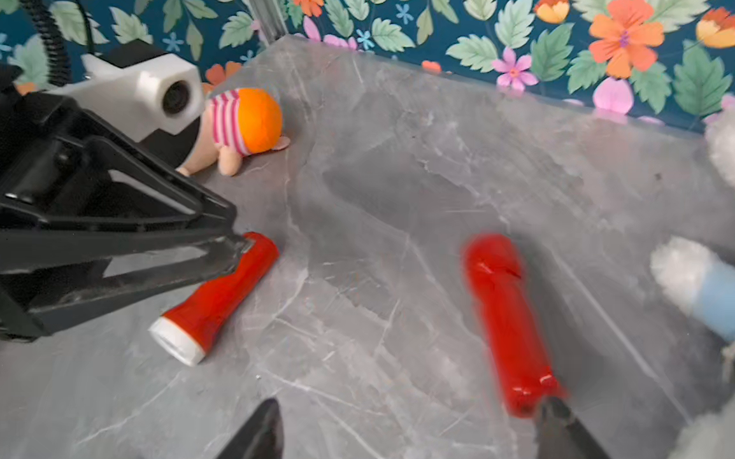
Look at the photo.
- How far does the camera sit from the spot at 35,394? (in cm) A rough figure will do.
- 42 centimeters
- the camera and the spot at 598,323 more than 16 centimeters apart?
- yes
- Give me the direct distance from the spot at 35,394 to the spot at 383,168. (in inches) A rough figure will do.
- 15 inches
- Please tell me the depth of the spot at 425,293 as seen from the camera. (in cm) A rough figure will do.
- 38 centimeters
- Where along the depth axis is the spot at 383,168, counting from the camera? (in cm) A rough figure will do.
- 49 centimeters
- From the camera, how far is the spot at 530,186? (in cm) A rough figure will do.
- 42 centimeters
